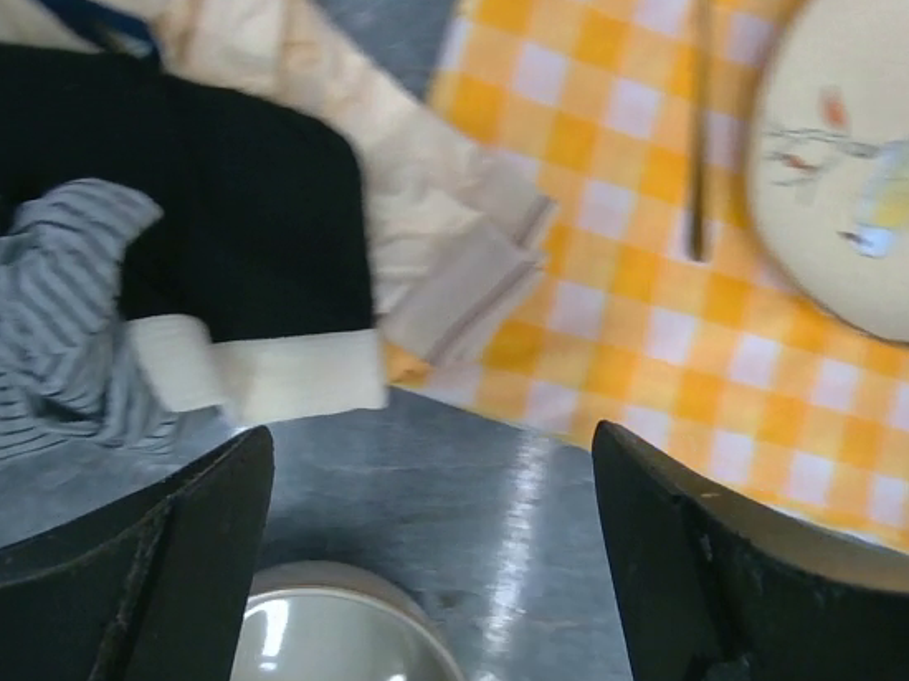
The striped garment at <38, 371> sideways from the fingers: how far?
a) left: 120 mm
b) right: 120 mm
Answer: a
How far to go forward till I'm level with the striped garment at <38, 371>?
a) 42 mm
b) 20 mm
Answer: a
